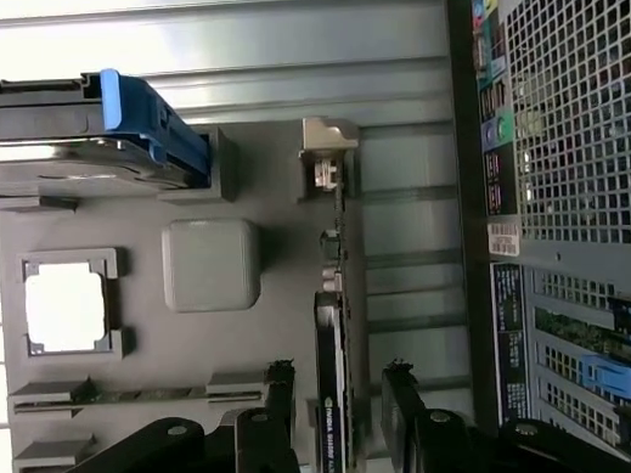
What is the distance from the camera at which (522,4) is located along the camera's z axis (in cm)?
22.1

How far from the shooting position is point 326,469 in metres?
0.217

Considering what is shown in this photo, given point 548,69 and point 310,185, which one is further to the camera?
point 310,185

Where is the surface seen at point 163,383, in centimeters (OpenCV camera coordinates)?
(-9.1, 8.8, 28.4)

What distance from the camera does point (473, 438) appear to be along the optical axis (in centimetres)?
10.0

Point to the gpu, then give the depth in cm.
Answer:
(332, 362), 21.4 cm

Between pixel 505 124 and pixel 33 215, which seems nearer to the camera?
pixel 505 124

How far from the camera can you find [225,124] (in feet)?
0.933

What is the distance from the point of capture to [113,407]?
25.9cm

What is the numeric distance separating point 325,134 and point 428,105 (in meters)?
0.146

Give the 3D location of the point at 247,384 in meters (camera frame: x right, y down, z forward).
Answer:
(-0.038, 0.082, 0.263)

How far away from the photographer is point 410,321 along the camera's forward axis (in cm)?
29.3

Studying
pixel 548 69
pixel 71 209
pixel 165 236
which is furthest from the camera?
pixel 71 209

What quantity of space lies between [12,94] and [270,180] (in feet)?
0.536

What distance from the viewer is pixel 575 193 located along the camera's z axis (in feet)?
0.623

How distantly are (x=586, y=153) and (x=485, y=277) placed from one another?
0.112m

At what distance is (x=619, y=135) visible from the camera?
16.2 cm

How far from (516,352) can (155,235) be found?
223mm
